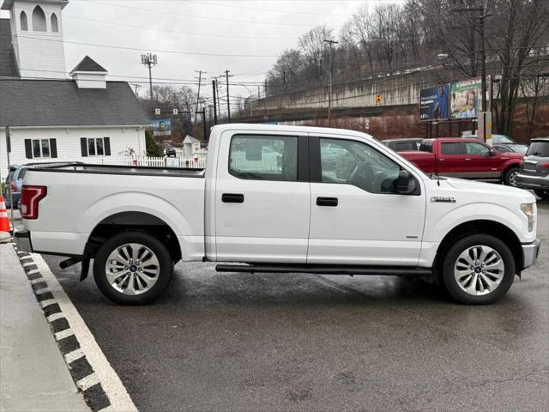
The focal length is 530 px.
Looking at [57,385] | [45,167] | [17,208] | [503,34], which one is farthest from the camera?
[503,34]

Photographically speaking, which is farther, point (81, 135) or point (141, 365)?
point (81, 135)

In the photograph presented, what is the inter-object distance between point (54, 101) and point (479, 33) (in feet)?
100

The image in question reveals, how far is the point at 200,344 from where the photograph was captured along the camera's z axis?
15.8ft

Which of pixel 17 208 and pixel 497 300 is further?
pixel 17 208

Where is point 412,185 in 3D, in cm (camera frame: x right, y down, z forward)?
(148, -22, 571)

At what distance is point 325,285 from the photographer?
686cm

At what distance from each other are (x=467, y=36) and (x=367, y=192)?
127 feet

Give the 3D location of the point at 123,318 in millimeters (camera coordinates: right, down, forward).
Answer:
(-1574, 1164, 5523)

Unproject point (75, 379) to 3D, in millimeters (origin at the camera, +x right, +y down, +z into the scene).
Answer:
(-1509, 1320, 4039)

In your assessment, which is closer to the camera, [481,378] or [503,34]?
[481,378]

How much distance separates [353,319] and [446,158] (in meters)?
13.5

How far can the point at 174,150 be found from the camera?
53781 millimetres

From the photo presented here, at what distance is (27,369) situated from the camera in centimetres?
422

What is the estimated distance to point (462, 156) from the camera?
17.9 meters

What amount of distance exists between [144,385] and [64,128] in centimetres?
3730

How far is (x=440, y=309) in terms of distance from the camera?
5871 millimetres

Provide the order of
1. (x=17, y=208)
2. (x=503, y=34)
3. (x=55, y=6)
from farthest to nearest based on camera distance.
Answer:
(x=55, y=6), (x=503, y=34), (x=17, y=208)

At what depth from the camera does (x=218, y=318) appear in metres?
5.57

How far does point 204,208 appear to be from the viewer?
225 inches

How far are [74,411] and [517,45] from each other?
136ft

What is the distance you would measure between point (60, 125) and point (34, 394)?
36826 mm

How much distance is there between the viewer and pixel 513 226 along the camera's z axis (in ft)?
19.4
